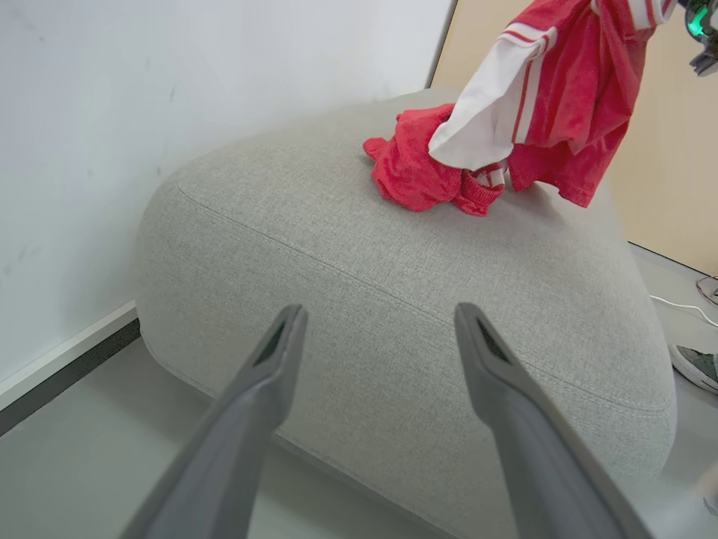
[request] Report the depth value at the grey seat at (342, 225). A rough figure will do. Tell me briefly.
[reply] The depth is 324 millimetres.
[request] In this image, which is closer: the red-and-white jersey at (551, 90) or the surface at (150, 94)? Tell me briefly.
[reply] The red-and-white jersey at (551, 90), by the look of it.
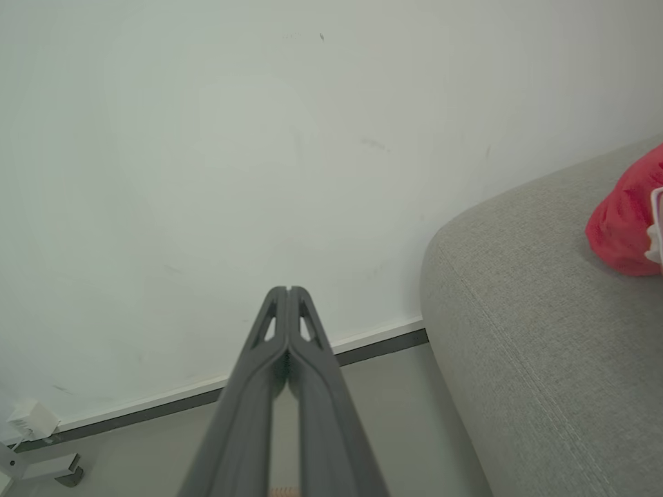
[request] Report the depth value at the surface at (270, 173). A rough figure will do. Tell me briefly.
[reply] The depth is 531 millimetres.
[request] In this image, which is closer: the surface at (50, 191) or the clothing at (632, 207)? Tell me briefly.
[reply] The clothing at (632, 207), by the look of it.
